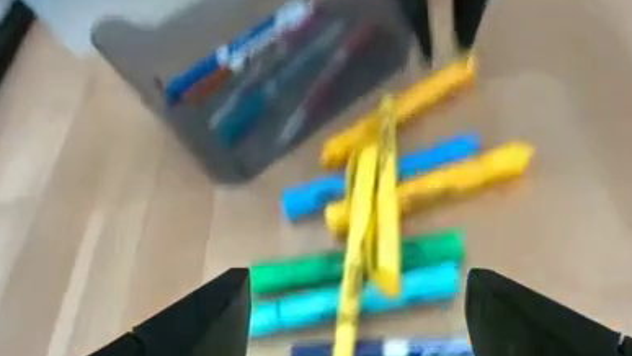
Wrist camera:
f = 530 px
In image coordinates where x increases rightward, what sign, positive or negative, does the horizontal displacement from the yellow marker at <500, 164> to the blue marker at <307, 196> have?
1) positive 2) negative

2) negative

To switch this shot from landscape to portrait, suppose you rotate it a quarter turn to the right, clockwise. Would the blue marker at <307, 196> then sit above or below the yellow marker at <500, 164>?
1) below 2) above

2) above

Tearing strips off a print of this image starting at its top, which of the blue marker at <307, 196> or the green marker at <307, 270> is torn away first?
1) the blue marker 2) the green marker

1) the blue marker

